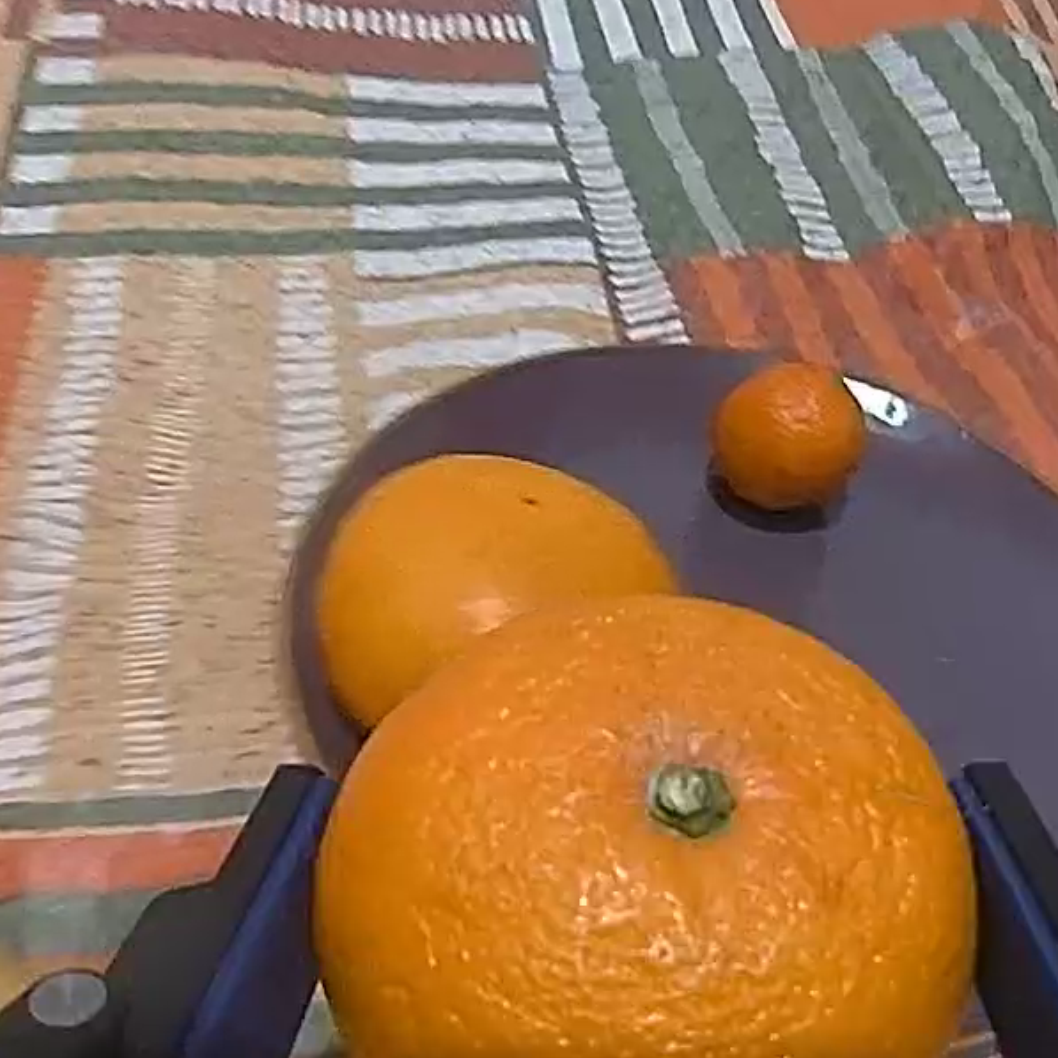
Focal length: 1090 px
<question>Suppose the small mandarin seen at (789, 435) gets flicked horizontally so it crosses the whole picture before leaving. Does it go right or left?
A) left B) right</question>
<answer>A</answer>
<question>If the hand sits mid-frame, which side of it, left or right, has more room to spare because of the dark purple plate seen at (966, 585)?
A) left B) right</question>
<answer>A</answer>
